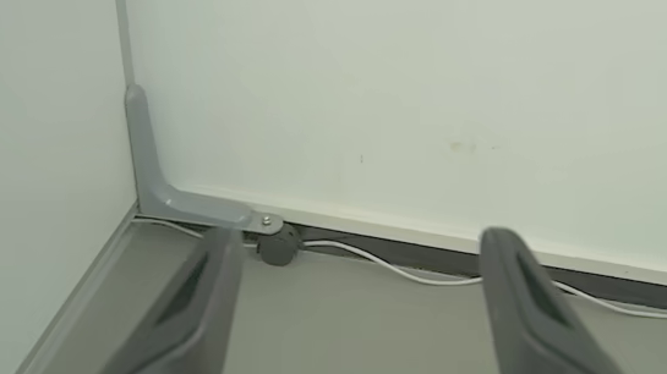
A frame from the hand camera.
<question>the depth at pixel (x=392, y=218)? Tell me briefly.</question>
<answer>Pixel (x=392, y=218) has a depth from the camera of 73.5 cm.</answer>
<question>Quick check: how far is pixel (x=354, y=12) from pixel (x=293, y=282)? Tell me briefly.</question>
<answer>As the crow flies, pixel (x=354, y=12) to pixel (x=293, y=282) is 31.6 cm.</answer>
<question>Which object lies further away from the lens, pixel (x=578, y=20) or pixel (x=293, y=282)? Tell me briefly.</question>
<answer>Depth comparison of pixel (x=578, y=20) and pixel (x=293, y=282): the farther is pixel (x=293, y=282).</answer>
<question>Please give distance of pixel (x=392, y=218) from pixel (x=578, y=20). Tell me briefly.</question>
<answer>The distance of pixel (x=392, y=218) from pixel (x=578, y=20) is about 30.1 cm.</answer>
